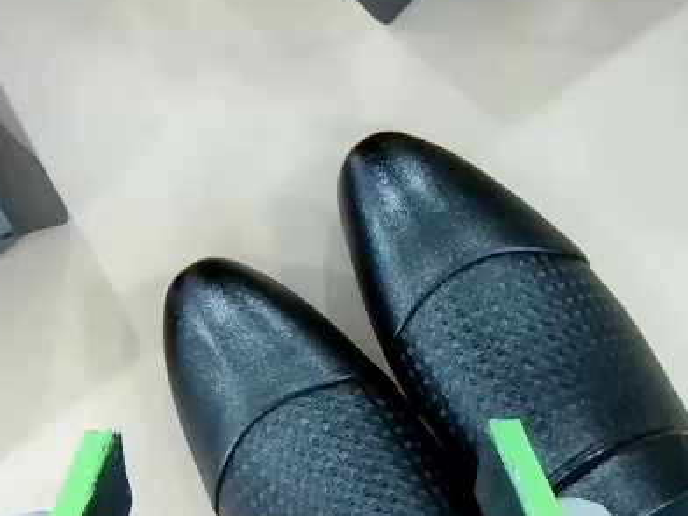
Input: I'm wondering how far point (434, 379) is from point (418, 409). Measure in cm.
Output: 1.4 centimeters
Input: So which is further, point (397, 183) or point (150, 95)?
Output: point (150, 95)
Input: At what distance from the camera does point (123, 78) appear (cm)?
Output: 27.1 centimeters
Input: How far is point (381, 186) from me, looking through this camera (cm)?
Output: 22.2 centimeters
